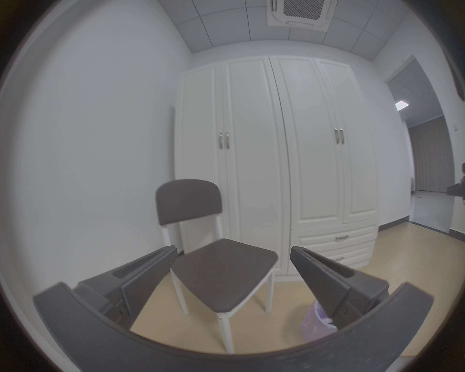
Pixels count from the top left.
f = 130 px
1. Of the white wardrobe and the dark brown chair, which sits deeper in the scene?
The white wardrobe
